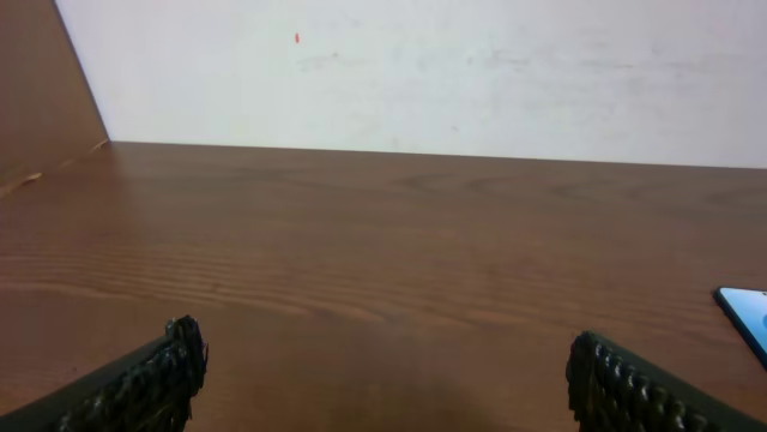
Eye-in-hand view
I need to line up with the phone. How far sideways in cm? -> right by 29.9 centimeters
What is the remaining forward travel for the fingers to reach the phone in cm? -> 19.0 centimeters
